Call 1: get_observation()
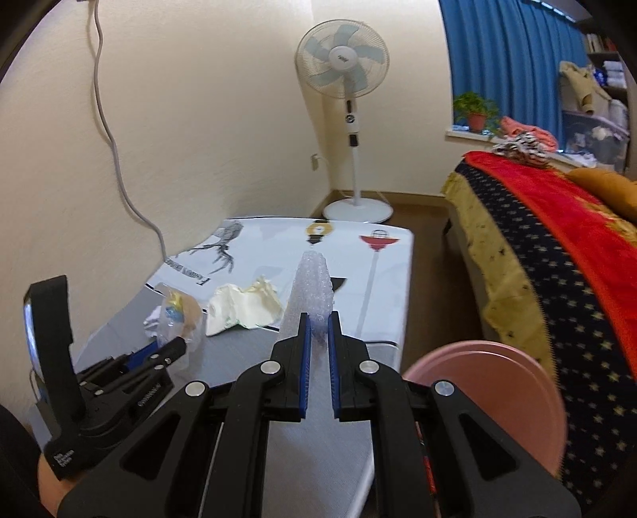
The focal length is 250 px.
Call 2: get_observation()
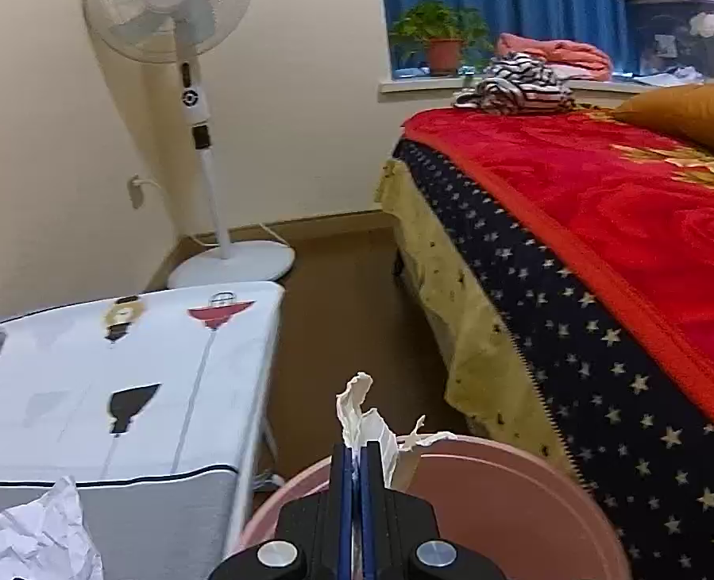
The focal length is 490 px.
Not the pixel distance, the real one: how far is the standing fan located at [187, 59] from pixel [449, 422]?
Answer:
111.5 centimetres
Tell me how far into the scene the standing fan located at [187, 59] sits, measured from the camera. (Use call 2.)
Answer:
116.4 centimetres
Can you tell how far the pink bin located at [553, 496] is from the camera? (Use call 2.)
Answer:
29.6 centimetres
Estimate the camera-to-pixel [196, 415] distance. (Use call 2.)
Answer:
38.2 centimetres
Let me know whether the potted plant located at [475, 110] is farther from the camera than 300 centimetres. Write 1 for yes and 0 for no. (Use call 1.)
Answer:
0
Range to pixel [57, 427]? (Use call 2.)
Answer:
38.5 centimetres
